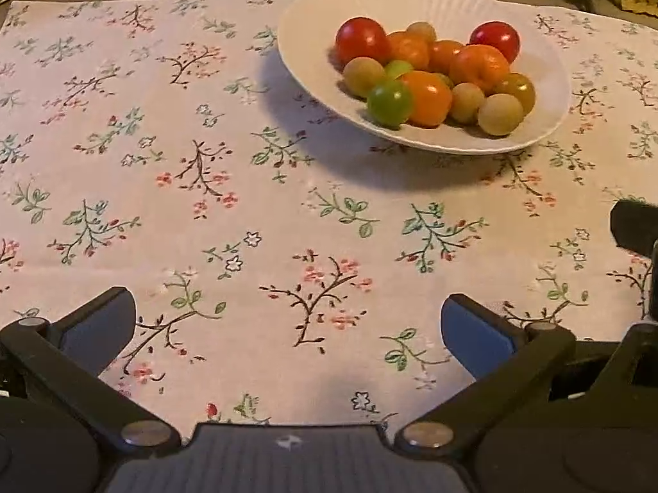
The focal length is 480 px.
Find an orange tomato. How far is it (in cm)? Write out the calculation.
Location: (432, 97)
Edges: (421, 71), (434, 127)
Size in the image = √((434 - 421)² + (127 - 71)²) = 57 px
Physical size ≈ 3.4 cm
Distance = focal length · physical size / size in the image = 480 · 3.4 / 57 = 28.6 cm
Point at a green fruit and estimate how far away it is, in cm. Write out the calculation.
Location: (390, 103)
Edges: (374, 87), (406, 119)
Size in the image = √((406 - 374)² + (119 - 87)²) = 45 px
Physical size ≈ 2.5 cm
Distance = focal length · physical size / size in the image = 480 · 2.5 / 45 = 26.7 cm
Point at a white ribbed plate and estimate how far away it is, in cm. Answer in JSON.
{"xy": [397, 2], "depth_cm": 36.5}
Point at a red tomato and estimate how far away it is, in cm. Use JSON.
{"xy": [496, 34], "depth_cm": 30.4}
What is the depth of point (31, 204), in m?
0.28
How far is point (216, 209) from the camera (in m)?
0.27
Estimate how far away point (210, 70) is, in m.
0.35
